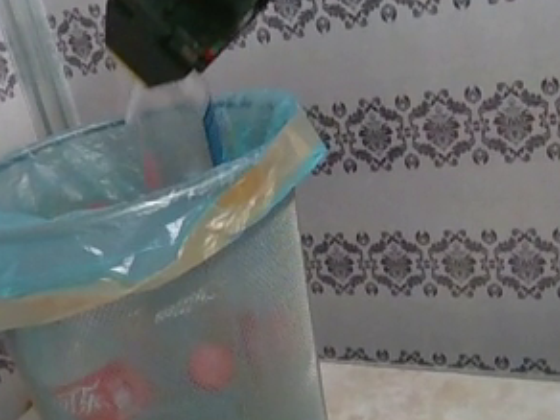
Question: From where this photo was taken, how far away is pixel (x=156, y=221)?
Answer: 0.416 m

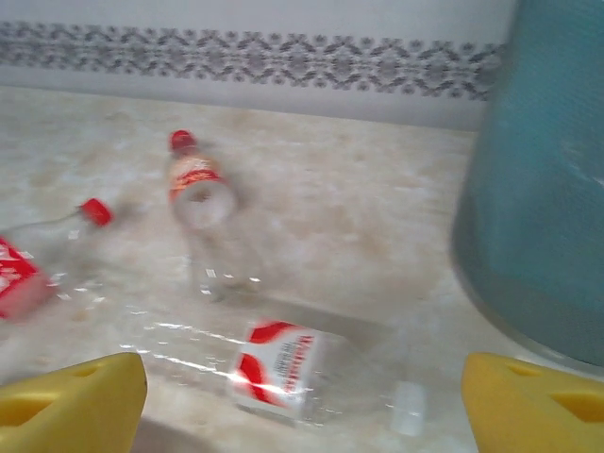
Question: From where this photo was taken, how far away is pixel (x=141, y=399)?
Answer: 0.092 m

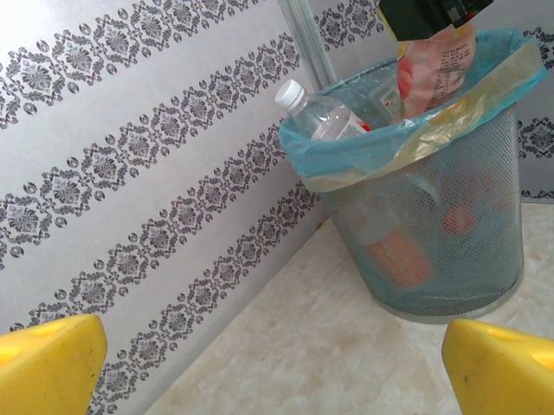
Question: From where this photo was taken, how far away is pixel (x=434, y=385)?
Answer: 0.375 m

